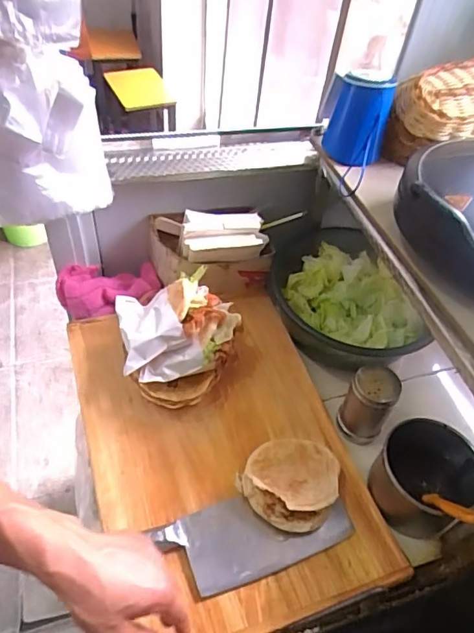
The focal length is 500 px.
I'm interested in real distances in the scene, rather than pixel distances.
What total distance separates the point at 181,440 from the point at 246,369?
0.136 meters

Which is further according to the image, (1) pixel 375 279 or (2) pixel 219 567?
(1) pixel 375 279

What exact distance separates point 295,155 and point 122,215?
301 mm

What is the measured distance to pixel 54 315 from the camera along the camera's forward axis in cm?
173.4

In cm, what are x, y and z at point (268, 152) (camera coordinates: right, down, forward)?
(4.9, -25.3, 77.1)

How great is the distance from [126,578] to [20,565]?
0.085 m

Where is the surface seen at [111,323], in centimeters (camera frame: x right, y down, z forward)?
(-18.9, 1.1, 75.3)

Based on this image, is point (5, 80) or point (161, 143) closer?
point (5, 80)

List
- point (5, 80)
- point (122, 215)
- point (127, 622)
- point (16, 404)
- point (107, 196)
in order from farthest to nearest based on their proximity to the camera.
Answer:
point (16, 404), point (122, 215), point (107, 196), point (5, 80), point (127, 622)

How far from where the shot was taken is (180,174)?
0.730 meters

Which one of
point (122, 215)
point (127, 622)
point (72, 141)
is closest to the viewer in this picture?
point (127, 622)

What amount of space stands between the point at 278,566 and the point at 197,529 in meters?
0.098

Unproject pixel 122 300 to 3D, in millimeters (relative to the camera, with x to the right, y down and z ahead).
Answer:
(-164, -23, 716)

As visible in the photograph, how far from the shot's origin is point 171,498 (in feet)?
1.985

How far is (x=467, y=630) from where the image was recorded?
0.599 metres

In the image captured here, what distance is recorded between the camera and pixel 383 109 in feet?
2.111

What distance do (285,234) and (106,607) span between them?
1.865ft

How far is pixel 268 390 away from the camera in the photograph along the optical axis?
703mm

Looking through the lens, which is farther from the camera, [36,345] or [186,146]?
[36,345]

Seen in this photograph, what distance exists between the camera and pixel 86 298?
0.770 meters

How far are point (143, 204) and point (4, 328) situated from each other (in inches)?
42.30

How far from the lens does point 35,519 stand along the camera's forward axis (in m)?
0.400

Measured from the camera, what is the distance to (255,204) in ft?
2.683
